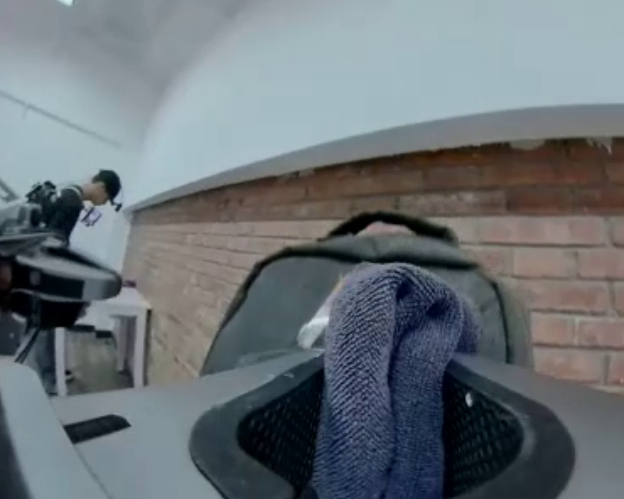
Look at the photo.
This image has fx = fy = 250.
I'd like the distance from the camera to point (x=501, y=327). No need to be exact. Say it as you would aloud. Eleven centimetres
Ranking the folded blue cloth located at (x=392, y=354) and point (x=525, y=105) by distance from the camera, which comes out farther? Point (x=525, y=105)
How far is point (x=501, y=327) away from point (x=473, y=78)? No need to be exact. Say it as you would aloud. Forty-two centimetres
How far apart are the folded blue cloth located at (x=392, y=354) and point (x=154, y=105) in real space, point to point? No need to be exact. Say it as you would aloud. Three hundred eighty-six centimetres
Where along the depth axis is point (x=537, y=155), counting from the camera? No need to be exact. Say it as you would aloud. Thirty-four centimetres
